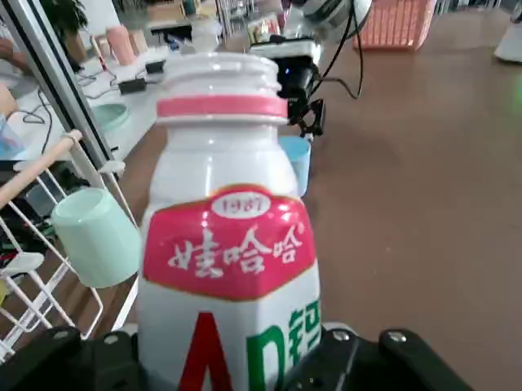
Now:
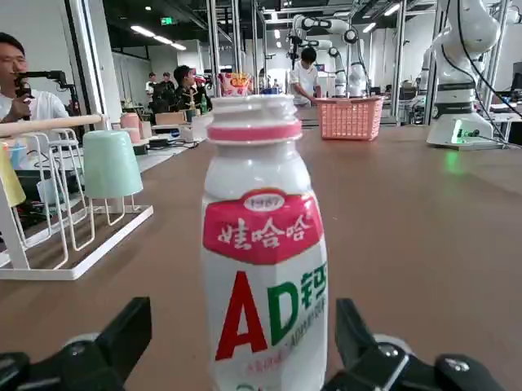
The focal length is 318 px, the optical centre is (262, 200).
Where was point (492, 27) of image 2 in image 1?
out of view
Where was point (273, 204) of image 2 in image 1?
moved
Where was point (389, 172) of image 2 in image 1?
[450, 131]
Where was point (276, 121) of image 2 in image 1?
moved
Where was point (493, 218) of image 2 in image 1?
out of view
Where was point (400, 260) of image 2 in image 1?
[486, 359]
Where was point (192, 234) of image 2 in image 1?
hidden
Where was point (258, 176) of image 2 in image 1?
moved
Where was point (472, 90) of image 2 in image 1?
out of view
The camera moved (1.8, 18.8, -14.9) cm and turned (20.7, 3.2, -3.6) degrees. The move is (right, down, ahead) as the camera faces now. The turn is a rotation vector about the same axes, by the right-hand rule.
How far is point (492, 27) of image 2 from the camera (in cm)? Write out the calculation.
In image 1: out of view, so can't triangulate
Estimated depth ~ 90.3 cm
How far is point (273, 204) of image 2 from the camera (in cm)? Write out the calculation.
In image 1: it moved, so can't triangulate
Estimated depth ~ 12.2 cm
